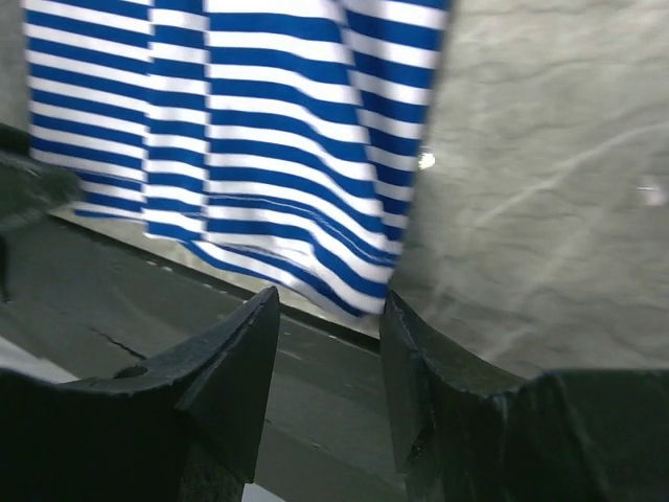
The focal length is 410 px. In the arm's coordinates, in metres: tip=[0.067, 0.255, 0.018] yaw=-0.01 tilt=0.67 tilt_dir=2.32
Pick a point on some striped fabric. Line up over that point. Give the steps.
Striped fabric: pixel (252, 128)
Going straight down, the gripper lands at: (330, 298)
Gap right in the image ≈ -0.029 m
Gap up in the image ≈ 0.059 m
Image right, in the arm's axes = (cos(yaw), sin(yaw)) = (cos(-0.01), sin(-0.01)) = (1.000, -0.010)
Image up, in the arm's axes = (-sin(yaw), cos(yaw)) = (0.010, 1.000)
Move = gap right × image right + gap up × image up = -0.029 × (1.000, -0.010) + 0.059 × (0.010, 1.000) = (-0.028, 0.059) m
Goal = tip + move = (0.067, 0.255) + (-0.028, 0.059) = (0.039, 0.314) m
Length of the move = √((-0.028)² + 0.059²) = 0.065 m
Lined up already (within 0.02 m)? 0.065 ≥ 0.02, so no
